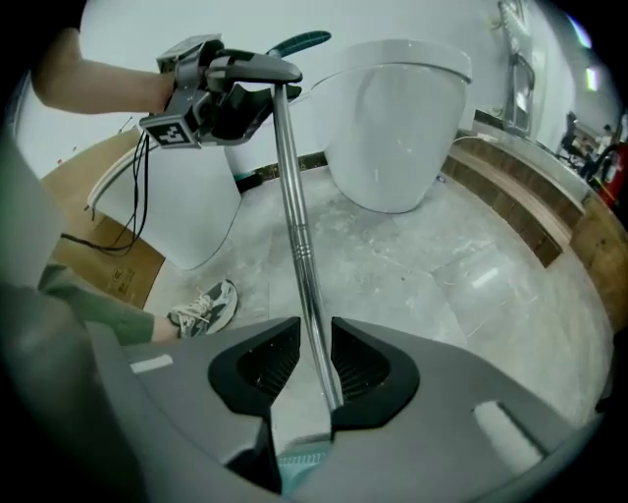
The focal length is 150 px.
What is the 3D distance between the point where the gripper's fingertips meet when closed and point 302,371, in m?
0.22

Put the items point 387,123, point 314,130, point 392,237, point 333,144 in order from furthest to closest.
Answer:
point 314,130 > point 333,144 > point 392,237 > point 387,123

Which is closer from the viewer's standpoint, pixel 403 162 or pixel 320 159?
pixel 403 162

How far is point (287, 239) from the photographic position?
0.47 metres

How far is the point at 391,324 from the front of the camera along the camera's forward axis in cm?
25.3

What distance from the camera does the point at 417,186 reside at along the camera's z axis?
14.03 inches

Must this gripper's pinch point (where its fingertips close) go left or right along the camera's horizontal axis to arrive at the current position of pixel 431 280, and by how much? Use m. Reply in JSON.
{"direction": "right", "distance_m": 0.278}

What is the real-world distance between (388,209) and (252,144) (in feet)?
2.46

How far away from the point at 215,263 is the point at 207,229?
0.13 metres

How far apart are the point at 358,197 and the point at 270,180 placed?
0.58m

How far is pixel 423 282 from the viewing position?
11.41 inches

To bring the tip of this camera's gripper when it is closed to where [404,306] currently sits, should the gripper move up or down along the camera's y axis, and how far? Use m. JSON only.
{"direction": "down", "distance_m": 0.072}

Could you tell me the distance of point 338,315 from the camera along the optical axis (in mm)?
289

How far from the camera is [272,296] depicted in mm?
346

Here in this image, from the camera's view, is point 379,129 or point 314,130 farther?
point 314,130

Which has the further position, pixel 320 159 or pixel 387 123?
pixel 320 159

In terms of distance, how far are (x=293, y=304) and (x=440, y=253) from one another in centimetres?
39.7

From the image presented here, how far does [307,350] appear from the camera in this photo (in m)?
0.25

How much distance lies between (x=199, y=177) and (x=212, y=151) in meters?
0.15

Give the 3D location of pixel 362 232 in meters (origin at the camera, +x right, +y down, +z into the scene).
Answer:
(0.143, -0.042, 0.427)

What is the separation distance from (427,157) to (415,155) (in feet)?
0.12

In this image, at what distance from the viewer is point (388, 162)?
1.050 feet

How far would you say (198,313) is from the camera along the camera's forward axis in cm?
26.1

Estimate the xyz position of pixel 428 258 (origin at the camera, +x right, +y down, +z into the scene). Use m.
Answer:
(0.290, 0.032, 0.323)

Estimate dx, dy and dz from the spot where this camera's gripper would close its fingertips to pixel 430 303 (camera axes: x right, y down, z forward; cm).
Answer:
(25.4, 6.8, 15.1)

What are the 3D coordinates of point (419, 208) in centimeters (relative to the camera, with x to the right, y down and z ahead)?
(36.7, -13.2, 44.7)

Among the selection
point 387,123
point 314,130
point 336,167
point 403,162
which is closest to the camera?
point 387,123
